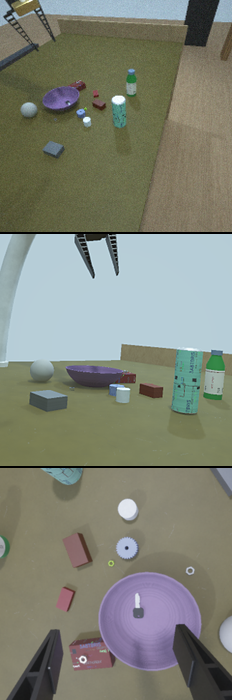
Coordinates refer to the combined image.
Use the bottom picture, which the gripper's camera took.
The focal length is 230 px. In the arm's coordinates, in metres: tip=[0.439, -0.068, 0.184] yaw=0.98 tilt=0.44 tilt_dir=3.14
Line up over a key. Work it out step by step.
Key: at (138, 608)
Spot straight below the gripper: (149, 579)
Offset right in the image ≈ -0.022 m
Offset up in the image ≈ -0.055 m
Image right, in the arm's axes = (cos(yaw), sin(yaw)) = (cos(0.98), sin(0.98)) = (0.557, 0.830)
Image up, in the arm's axes = (-sin(yaw), cos(yaw)) = (-0.830, 0.557)
Move = offset right * image right + offset up * image up = -0.022 * (0.557, 0.830) + (-0.055) * (-0.830, 0.557) = (0.033, -0.049) m
Goal = tip + move = (0.439, -0.068) + (0.033, -0.049) = (0.472, -0.117) m
Distance to move = sqrt(0.033^2 + (-0.049)^2) = 0.059 m
Already lined up (within 0.02 m)? 0.059 >= 0.02, so no
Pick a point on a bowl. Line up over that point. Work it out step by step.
Bowl: at (156, 624)
Spot straight below the gripper: (149, 579)
Offset right in the image ≈ 0.010 m
Offset up in the image ≈ -0.085 m
Image right, in the arm's axes = (cos(yaw), sin(yaw)) = (cos(0.98), sin(0.98)) = (0.557, 0.830)
Image up, in the arm's axes = (-sin(yaw), cos(yaw)) = (-0.830, 0.557)
Move = offset right * image right + offset up * image up = 0.010 * (0.557, 0.830) + (-0.085) * (-0.830, 0.557) = (0.076, -0.039) m
Goal = tip + move = (0.439, -0.068) + (0.076, -0.039) = (0.515, -0.107) m
Distance to move = sqrt(0.076^2 + (-0.039)^2) = 0.085 m
Already lined up (within 0.02 m)? 0.085 >= 0.02, so no
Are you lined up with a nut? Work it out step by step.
Nut: at (191, 573)
Spot straight below the gripper: (149, 579)
Offset right in the image ≈ 0.070 m
Offset up in the image ≈ 0.009 m
Image right, in the arm's axes = (cos(yaw), sin(yaw)) = (cos(0.98), sin(0.98)) = (0.557, 0.830)
Image up, in the arm's axes = (-sin(yaw), cos(yaw)) = (-0.830, 0.557)
Move = offset right * image right + offset up * image up = 0.070 * (0.557, 0.830) + 0.009 * (-0.830, 0.557) = (0.032, 0.063) m
Goal = tip + move = (0.439, -0.068) + (0.032, 0.063) = (0.471, -0.005) m
Distance to move = sqrt(0.032^2 + 0.063^2) = 0.071 m
Lined up (within 0.02 m)? 0.071 >= 0.02, so no
